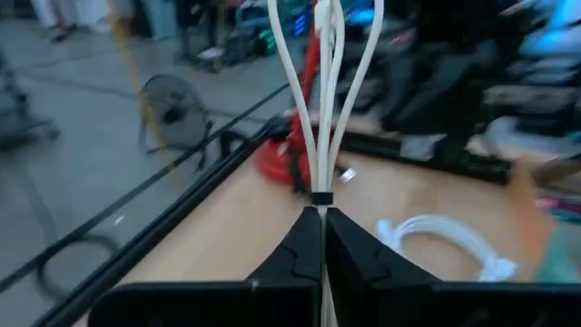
- Is the surface at <232, 26> or the surface at <15, 147> the nearer one?
- the surface at <15, 147>
- How far apart, point to point, are the surface at <232, 26> and the surface at <81, 106>?
- 8.2 ft
- Which one is more in the foreground, the surface at <139, 38> or the surface at <81, 106>?
- the surface at <81, 106>
- Is the surface at <460, 19> more in the foreground than the surface at <225, 20>? (yes/no)
- yes
- What's the camera depth reading for the surface at <141, 186>?
- 6.2 ft
- Any idea how far the surface at <139, 38> is from the surface at <225, 20>?
- 6.7 ft
- Distance of the surface at <460, 19> relative to the surface at <15, 147>?
- 10.1 ft
